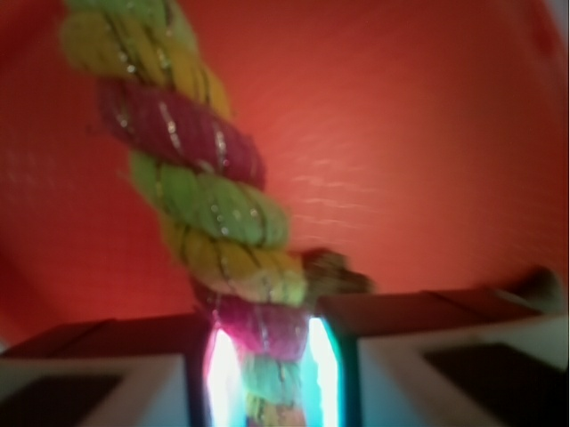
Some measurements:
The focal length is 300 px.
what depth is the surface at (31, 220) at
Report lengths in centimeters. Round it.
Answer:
Approx. 11 centimeters
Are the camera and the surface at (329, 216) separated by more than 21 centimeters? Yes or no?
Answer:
No
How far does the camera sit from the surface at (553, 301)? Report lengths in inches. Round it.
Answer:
Approx. 6 inches
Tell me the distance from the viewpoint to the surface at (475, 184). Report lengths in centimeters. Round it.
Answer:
Approx. 14 centimeters
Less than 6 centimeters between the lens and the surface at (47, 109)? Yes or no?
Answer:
No
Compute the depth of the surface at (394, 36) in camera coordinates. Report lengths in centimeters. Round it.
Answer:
Approx. 12 centimeters
